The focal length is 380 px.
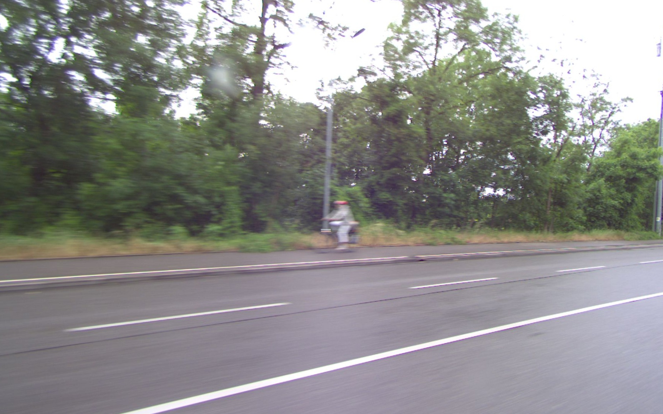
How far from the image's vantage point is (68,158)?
14.3 m

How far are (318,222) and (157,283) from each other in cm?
1012

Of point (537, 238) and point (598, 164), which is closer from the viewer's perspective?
point (537, 238)

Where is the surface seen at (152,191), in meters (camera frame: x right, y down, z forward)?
(-6.13, -0.50, 13.07)

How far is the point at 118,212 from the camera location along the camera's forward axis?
13.1m

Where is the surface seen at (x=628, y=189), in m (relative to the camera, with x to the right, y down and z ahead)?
(24.16, -1.32, 30.44)

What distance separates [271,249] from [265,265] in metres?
2.98

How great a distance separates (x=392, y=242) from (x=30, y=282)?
12.1m

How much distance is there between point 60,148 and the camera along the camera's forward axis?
43.9 ft

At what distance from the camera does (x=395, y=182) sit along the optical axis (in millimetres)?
19376

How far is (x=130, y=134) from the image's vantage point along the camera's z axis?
13107 millimetres

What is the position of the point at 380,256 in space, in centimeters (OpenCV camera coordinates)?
(161, 156, 1231)

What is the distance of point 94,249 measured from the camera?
10.7 metres

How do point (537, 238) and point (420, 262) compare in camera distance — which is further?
point (537, 238)

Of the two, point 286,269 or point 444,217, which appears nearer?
point 286,269

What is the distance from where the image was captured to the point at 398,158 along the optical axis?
62.2ft

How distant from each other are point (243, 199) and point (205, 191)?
259 cm

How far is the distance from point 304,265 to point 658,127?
1518 inches

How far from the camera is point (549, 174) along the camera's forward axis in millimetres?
26336

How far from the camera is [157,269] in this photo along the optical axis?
8.77 m

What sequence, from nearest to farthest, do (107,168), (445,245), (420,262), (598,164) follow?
(420,262), (107,168), (445,245), (598,164)

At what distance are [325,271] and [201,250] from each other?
14.3ft

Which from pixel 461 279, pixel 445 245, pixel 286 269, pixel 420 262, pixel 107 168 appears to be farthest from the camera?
pixel 445 245
